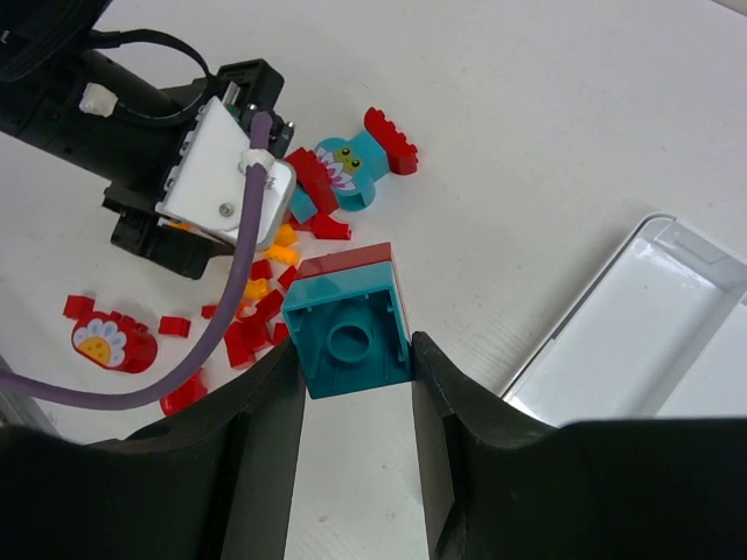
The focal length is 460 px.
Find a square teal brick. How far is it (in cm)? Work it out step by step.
Position in the image: (343, 315)
Edges: (335, 273), (360, 390)
Size in the image = √((360 - 335)² + (390 - 273)²) = 120 px
Actual size ≈ 3.5 cm
Distance = focal length × actual size / size in the image = 460 × 3.5 / 120 = 13.4 cm
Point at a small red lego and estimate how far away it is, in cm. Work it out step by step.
Position in the image: (172, 326)
Edges: (160, 323), (189, 329)
Size in the image = √((189 - 160)² + (329 - 323)²) = 30 px
Actual size ≈ 2.4 cm
Distance = focal length × actual size / size in the image = 460 × 2.4 / 30 = 36.8 cm
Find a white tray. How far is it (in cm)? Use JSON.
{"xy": [649, 344], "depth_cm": 34.6}
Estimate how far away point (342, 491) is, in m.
0.350
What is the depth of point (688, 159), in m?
0.389
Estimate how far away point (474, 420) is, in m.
0.079
